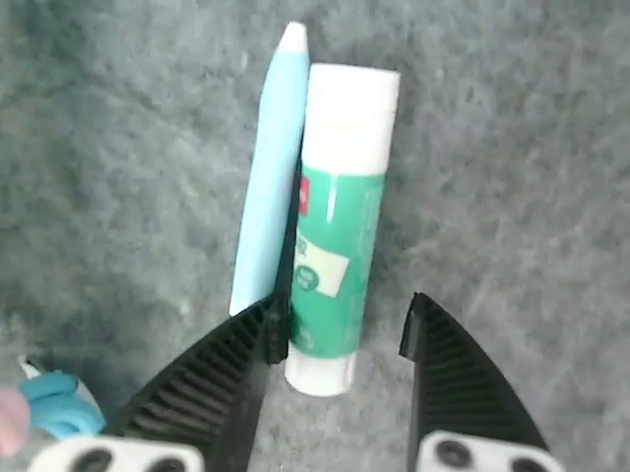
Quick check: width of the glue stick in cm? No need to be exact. 2
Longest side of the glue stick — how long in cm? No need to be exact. 9
